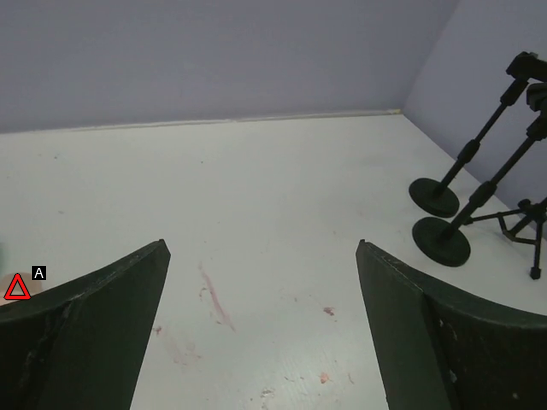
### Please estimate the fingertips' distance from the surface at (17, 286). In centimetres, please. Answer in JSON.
{"result_cm": 39.5}

